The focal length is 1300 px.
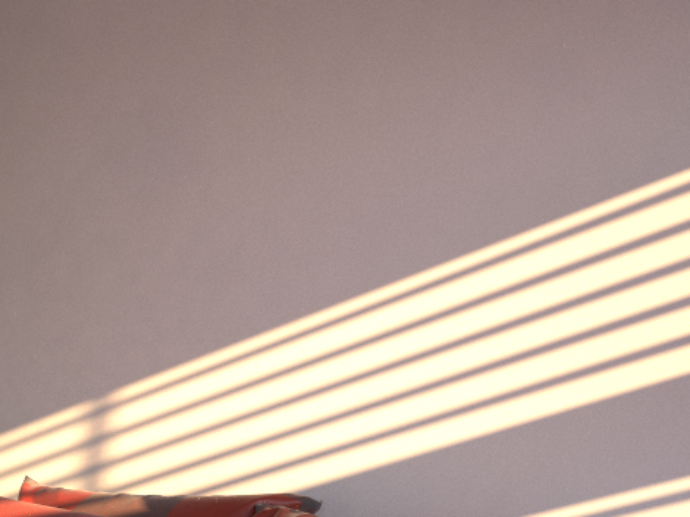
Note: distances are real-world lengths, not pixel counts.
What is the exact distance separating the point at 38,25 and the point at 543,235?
1.55 meters

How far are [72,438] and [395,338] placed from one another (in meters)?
0.91

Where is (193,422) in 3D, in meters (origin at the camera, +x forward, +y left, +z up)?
(2.91, 0.34, -0.37)

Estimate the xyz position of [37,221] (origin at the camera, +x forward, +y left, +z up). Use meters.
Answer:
(3.29, 0.78, 0.10)

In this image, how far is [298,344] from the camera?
2803 mm

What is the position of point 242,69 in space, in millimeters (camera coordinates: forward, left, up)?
(3018, 234, 424)

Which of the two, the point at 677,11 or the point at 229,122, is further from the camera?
the point at 229,122

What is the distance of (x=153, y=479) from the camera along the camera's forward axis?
2.94 meters

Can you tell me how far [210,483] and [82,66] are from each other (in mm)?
1132

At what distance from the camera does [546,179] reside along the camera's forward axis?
2573 mm

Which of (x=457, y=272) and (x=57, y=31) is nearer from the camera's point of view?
(x=457, y=272)

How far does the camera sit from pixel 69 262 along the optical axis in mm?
3205

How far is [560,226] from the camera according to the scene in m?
2.54

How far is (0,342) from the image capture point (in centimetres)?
329

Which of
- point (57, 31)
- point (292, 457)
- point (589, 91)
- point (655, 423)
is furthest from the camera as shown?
point (57, 31)

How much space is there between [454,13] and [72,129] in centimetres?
105

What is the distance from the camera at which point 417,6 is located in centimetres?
280

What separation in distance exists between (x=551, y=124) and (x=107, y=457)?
1.27m

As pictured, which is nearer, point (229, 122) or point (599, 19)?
point (599, 19)

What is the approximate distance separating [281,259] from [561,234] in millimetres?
638

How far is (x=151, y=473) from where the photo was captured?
295 cm

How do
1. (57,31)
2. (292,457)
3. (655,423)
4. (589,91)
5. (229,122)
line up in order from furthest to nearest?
(57,31), (229,122), (292,457), (589,91), (655,423)

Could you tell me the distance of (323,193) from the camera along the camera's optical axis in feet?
9.32
